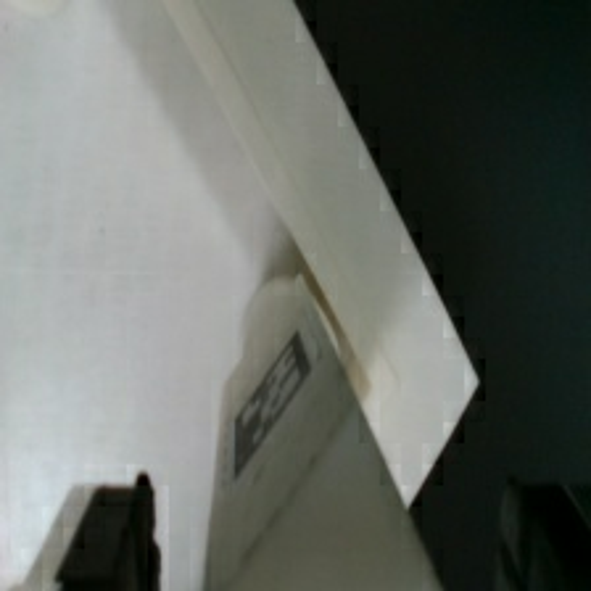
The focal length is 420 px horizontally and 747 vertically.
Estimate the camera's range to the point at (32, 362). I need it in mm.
Approximately 142 millimeters.
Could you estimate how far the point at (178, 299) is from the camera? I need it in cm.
The point at (178, 299) sits about 14.6 centimeters away.
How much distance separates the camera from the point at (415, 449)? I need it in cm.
The camera is 13.7 centimeters from the point at (415, 449).
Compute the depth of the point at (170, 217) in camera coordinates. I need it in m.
It's 0.143 meters away.
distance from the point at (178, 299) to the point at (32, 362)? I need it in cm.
approx 5.0 centimeters
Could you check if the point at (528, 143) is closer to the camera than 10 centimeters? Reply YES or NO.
NO.
